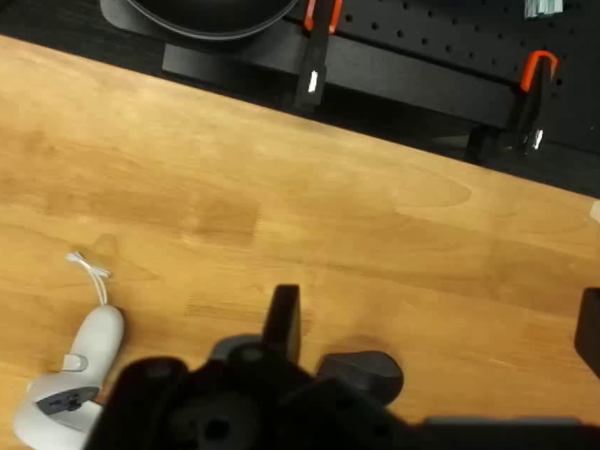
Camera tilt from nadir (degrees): 12
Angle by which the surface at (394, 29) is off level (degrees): 1
